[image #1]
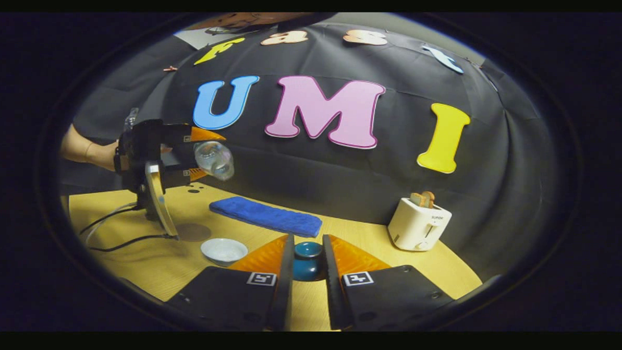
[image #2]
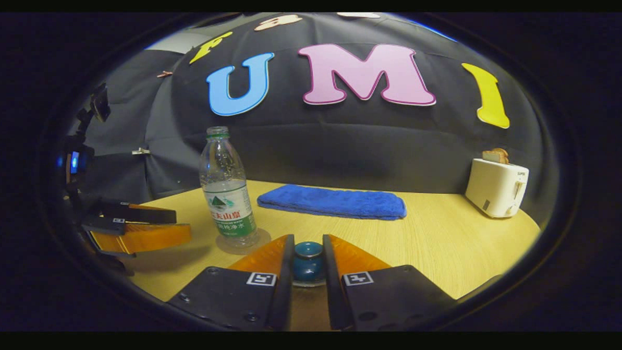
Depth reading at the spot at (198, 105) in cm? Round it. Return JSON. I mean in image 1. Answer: {"value_cm": 52}
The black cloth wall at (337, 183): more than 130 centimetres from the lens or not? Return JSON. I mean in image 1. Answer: {"value": false}
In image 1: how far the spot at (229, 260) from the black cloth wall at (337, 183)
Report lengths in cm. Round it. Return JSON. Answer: {"value_cm": 43}
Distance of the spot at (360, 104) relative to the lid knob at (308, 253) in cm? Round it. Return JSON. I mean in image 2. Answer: {"value_cm": 43}
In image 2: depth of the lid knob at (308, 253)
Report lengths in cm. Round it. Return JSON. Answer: {"value_cm": 11}
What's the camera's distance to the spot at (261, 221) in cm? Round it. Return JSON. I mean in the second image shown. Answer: {"value_cm": 30}
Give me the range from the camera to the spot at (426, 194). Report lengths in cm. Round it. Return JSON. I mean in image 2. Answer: {"value_cm": 40}
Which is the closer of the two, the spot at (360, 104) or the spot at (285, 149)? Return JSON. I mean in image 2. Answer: {"value": "spot at (360, 104)"}
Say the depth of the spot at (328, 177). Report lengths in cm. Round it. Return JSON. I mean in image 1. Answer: {"value_cm": 54}
